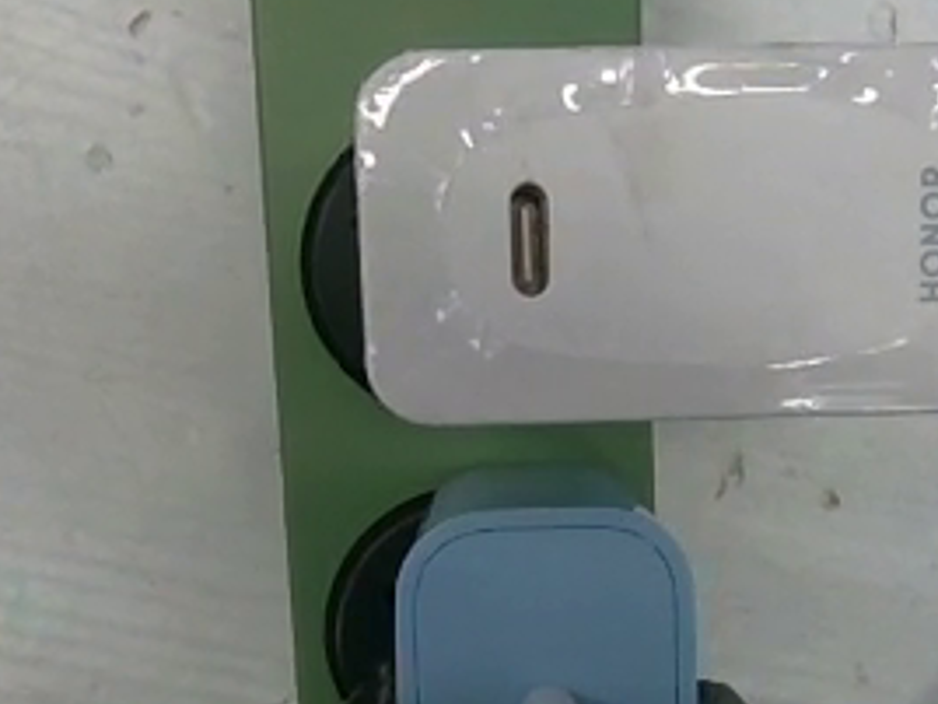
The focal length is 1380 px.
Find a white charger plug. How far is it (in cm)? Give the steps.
Pixel: (600, 232)
Opposite edges: (707, 51), (711, 415)
Size in the image = √((711 − 707)² + (415 − 51)²) = 364 px
True size ≈ 2.8 cm
Distance = focal length × true size / size in the image = 1380 × 2.8 / 364 = 10.6 cm
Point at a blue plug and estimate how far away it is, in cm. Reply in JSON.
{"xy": [540, 583], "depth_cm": 12.4}
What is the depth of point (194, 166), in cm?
18.7
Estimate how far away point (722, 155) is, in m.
0.105
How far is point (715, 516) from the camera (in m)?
0.198
